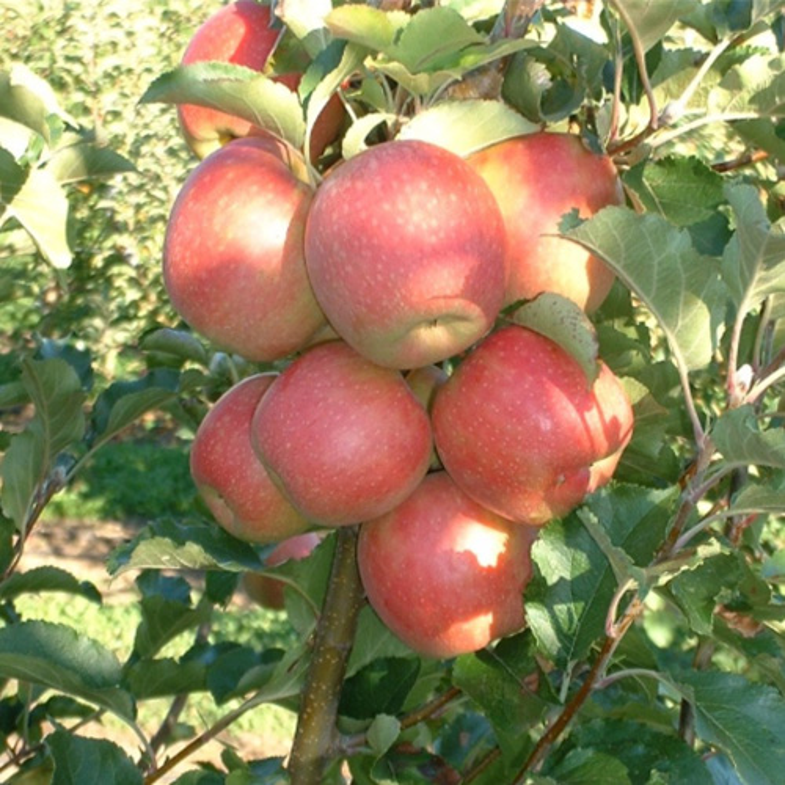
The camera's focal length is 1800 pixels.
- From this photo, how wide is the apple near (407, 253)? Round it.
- 3 inches
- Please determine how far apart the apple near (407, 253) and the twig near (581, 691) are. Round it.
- 7 inches
